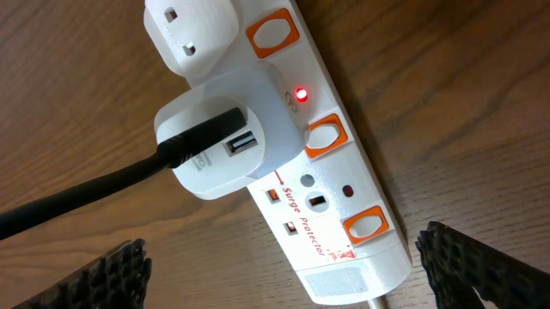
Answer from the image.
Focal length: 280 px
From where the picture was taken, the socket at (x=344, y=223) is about 15 cm away.
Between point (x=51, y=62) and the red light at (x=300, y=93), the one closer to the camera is the red light at (x=300, y=93).
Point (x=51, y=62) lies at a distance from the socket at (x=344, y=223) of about 24 cm.
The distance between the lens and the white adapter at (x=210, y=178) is 13 cm.
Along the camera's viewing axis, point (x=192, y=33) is 14 cm out.
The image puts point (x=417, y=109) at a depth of 14 cm.
